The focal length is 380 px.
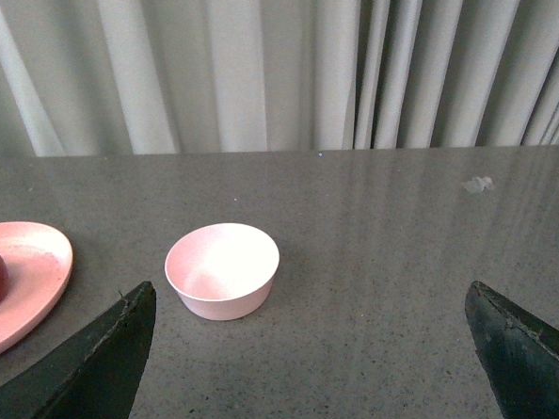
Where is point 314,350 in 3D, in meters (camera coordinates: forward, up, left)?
(0.354, -0.133, -0.033)

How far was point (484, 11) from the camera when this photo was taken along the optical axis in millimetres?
583

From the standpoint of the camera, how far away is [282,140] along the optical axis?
0.718 m

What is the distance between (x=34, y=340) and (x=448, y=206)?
0.548 meters

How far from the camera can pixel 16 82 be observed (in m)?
0.630

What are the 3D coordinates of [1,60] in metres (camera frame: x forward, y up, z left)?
(0.610, 0.245, 0.458)

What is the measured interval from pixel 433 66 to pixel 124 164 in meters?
0.569

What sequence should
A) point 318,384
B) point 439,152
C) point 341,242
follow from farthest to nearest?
1. point 439,152
2. point 341,242
3. point 318,384

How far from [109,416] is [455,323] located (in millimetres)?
375

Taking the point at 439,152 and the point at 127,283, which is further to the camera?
the point at 439,152

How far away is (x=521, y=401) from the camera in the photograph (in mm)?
80

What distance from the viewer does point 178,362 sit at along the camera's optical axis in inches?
13.50

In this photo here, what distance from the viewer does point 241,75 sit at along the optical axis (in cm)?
63.7

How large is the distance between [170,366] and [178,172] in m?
0.389

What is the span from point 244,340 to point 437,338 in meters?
0.187

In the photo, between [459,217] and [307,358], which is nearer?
[307,358]

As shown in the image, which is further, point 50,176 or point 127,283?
point 50,176

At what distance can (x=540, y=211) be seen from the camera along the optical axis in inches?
21.64

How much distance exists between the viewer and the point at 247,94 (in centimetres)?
65.5

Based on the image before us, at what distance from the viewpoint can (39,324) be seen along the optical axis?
1.239ft

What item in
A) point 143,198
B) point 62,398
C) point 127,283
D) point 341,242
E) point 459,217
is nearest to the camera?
point 62,398

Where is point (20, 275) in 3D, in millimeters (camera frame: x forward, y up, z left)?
(432, -77, 302)

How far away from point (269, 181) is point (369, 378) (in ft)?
1.226
